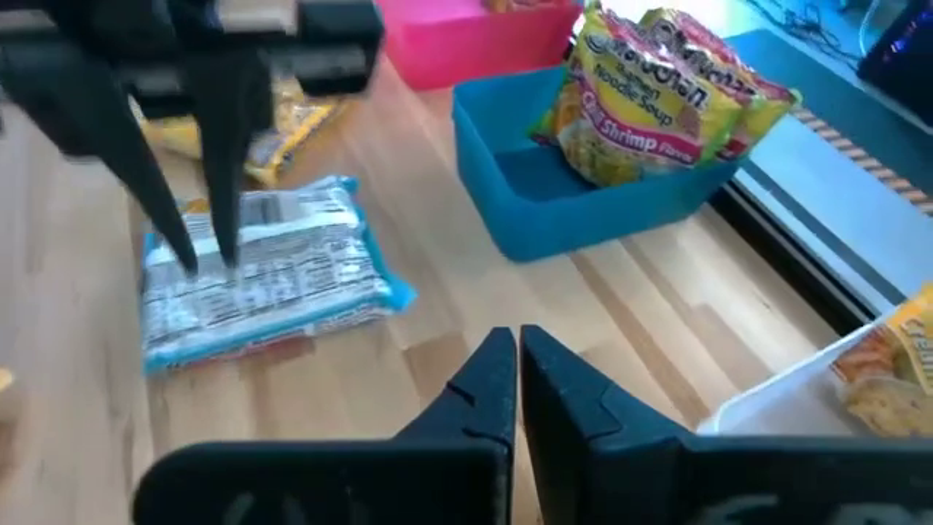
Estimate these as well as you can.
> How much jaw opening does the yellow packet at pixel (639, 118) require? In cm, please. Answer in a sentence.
To fit around the yellow packet at pixel (639, 118), the fingers should spread 11.7 centimetres.
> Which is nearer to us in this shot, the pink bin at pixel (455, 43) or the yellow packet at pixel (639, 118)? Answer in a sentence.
Between the pink bin at pixel (455, 43) and the yellow packet at pixel (639, 118), the lens is nearest to the yellow packet.
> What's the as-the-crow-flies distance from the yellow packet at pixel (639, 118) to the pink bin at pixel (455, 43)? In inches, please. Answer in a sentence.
The straight-line distance between the yellow packet at pixel (639, 118) and the pink bin at pixel (455, 43) is 7.1 inches.
